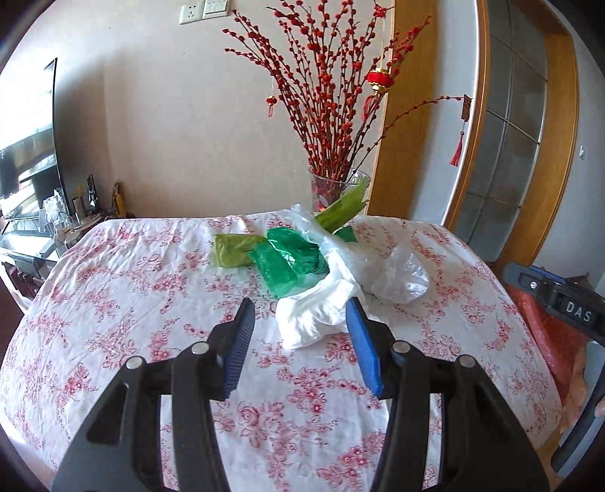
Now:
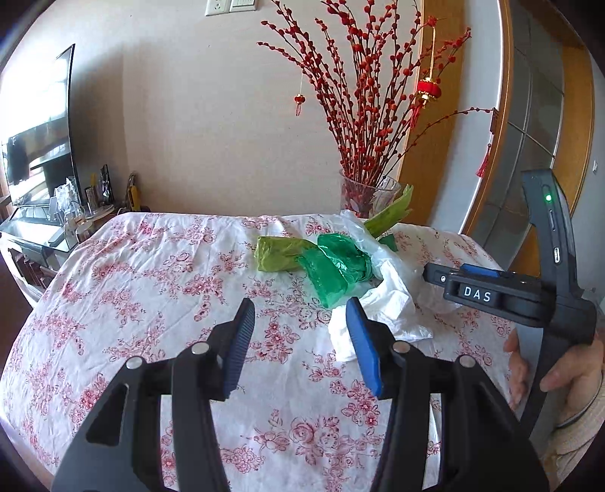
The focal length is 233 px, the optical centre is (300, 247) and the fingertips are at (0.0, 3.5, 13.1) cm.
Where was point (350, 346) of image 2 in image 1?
[297, 334]
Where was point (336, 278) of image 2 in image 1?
[285, 270]
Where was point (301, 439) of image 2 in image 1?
[246, 422]
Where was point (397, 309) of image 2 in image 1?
[343, 297]
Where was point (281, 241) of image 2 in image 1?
[235, 237]
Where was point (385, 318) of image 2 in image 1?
[331, 307]
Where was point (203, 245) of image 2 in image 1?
[172, 245]
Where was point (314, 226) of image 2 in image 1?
[276, 222]
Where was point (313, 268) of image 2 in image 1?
[262, 261]
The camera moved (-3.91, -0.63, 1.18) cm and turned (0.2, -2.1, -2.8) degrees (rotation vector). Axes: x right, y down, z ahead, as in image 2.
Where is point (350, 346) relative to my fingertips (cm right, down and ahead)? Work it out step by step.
Match in image 1: (297, 334)
Lens distortion: too large to triangulate
Depth ≈ 16.5 cm
Right of the camera ≈ 3.8 cm
Down from the camera ≈ 7.6 cm
Offset = (right, down, depth) - fingertips = (3.8, 7.6, 16.5) - (0.0, 3.5, 13.1) = (3.8, 4.1, 3.4) cm
Between the fingers? no
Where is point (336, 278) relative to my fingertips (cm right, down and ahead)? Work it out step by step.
Match in image 1: (285, 270)
Lens distortion: small
Corrected for the turn = (285, 270) rotated by (-0.2, 2.1, 2.8) degrees = (292, 270)
Parallax in x = 292 - 336 = -44 px
Pixels from centre = 292 - 300 = -8 px
Depth = (focal length * move right - pixels from centre * move ahead) / parallax = (233 * (-3.91) - (-8) * 1.18) / (-44) = (-911.03 - (-9.44)) / (-44) = -901.59 / (-44) = 20.5 cm
Right of the camera = (x - centre x) * depth / focal length = (336 - 300) * 20.5 / 233 = 3.2 cm
Down from the camera = (y - centre y) * depth / focal length = (278 - 247) * 20.5 / 233 = 2.7 cm
Offset = (right, down, depth) - fingertips = (3.2, 2.7, 20.5) - (0.0, 3.5, 13.1) = (3.2, -0.8, 7.4) cm
Between the fingers? no
